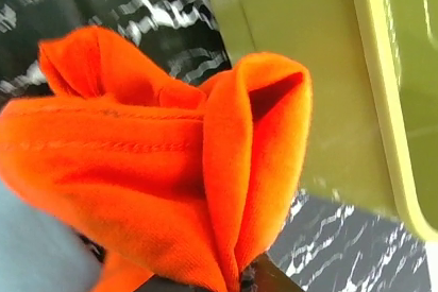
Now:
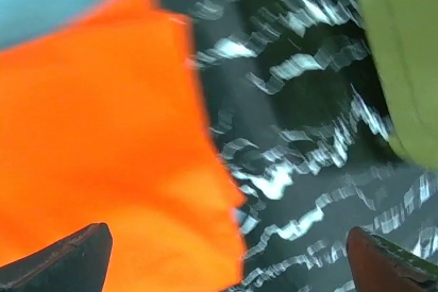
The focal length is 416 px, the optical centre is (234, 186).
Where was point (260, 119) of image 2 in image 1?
hidden
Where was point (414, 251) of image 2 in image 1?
[287, 269]
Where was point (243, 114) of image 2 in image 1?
hidden
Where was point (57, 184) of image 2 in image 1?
out of view
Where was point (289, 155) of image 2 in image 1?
hidden
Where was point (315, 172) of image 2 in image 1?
hidden
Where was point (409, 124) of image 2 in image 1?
hidden
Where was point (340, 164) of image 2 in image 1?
hidden
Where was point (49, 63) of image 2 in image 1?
out of view
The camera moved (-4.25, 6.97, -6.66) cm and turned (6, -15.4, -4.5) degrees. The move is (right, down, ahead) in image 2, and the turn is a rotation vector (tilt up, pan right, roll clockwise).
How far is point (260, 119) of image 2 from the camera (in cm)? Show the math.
Same point in image 1: hidden, so can't triangulate
Depth ≈ 37.9 cm
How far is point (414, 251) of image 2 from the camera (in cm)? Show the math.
Same point in image 1: (287, 269)
Lens distortion: small
Corrected for the turn = (287, 269) rotated by (-6, 15.4, 4.5) degrees = (402, 333)
Parallax in y = 333 - 251 = 82 px
Pixels from centre = 333 - 186 = 147 px
Depth = (focal length × move down - pixels from centre × move ahead) / parallax = (416 × 6.97 - 147 × (-6.66)) / 82 = (2899.52 - (-979.02)) / 82 = 3878.54 / 82 = 47.3 cm
